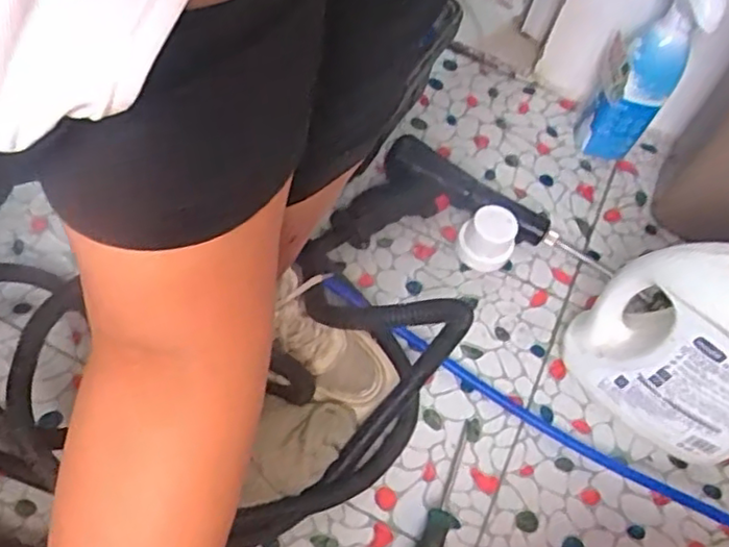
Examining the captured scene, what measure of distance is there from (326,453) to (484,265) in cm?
24.8

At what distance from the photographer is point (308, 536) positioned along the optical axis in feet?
1.840

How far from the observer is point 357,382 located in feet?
1.924

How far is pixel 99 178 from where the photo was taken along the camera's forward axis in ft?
0.813

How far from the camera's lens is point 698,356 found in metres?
0.516

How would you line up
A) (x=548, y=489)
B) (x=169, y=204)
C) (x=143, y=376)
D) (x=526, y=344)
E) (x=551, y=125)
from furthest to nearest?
(x=551, y=125), (x=526, y=344), (x=548, y=489), (x=143, y=376), (x=169, y=204)

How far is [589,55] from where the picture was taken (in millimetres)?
734

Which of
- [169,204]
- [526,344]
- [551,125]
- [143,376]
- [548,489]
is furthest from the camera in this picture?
[551,125]

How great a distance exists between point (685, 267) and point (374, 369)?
0.825 feet

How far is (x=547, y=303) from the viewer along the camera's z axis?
2.241 ft

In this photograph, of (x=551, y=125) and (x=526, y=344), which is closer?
(x=526, y=344)

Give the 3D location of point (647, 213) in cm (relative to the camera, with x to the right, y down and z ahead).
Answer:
(28.5, -6.1, 72.0)

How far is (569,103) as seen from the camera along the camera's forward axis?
775 millimetres

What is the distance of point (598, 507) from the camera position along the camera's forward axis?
58.8 cm

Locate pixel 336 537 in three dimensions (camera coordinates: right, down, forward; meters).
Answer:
(-0.023, 0.218, 0.560)

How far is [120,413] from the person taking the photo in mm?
283

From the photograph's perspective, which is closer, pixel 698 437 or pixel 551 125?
pixel 698 437

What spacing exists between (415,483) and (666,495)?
0.198 metres

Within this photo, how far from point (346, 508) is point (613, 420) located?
24.8 cm

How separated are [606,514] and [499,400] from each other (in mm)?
128

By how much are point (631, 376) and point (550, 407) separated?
0.276 ft

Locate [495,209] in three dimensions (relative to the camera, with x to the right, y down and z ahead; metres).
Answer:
(0.124, -0.060, 0.666)
